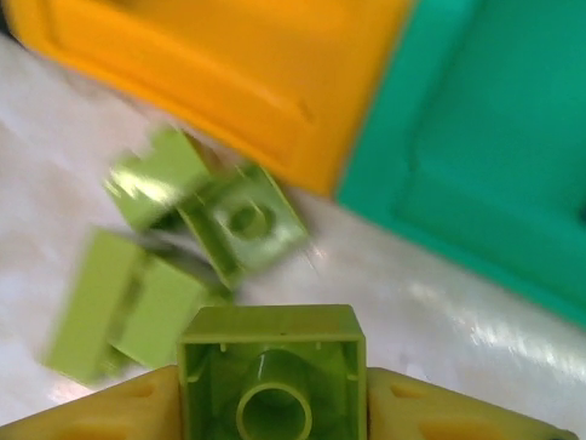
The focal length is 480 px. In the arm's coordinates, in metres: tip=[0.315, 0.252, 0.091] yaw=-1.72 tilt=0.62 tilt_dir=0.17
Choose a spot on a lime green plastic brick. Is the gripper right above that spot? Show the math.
Lime green plastic brick: at (273, 376)
Where the gripper would land: (274, 391)
Error right in the picture ≈ 0.001 m
Error up in the picture ≈ 0.005 m
Picture right, in the arm's axes = (cos(yaw), sin(yaw)) = (cos(-1.72), sin(-1.72)) = (-0.149, -0.989)
Picture up, in the arm's axes = (-sin(yaw), cos(yaw)) = (0.989, -0.149)
Move = error right * picture right + error up * picture up = 0.001 * (-0.149, -0.989) + 0.005 * (0.989, -0.149) = (0.005, -0.002) m
Target = tip + move = (0.315, 0.252) + (0.005, -0.002) = (0.320, 0.250) m
Distance to move = sqrt(0.005^2 + (-0.002)^2) = 0.005 m
Lined up (within 0.02 m)? 0.005 < 0.02, so yes
